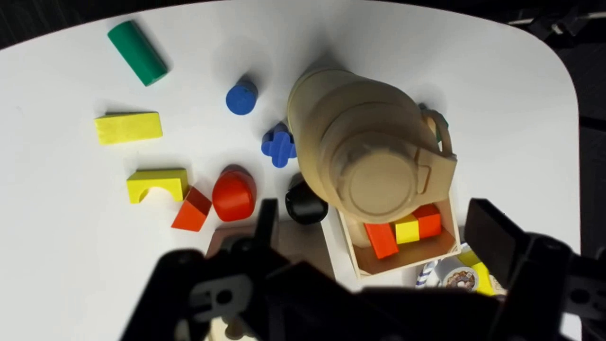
> Could the gripper sweep through the whole right half of the photo and hit the part of the wooden box located at <438, 246>?
yes
> For someone facing the camera, would it be right to tell them the dark green block located at <131, 43> is on their left compared to the beige bottle located at <377, 168>?
no
> From this camera angle, which side of the beige bottle located at <377, 168> should you search to find the yellow block located at <120, 127>: right or left?
left
> With 12 o'clock as straight ahead, which is closer to the direction of the wooden box located at <438, 246> for a viewer in front of the camera looking back at it: 9 o'clock or 3 o'clock?
9 o'clock
> To make the beige bottle located at <377, 168> as far from the camera as the yellow block located at <120, 127>, which way would the beige bottle located at <377, 168> need to move, away from the camera or toward the camera?
away from the camera
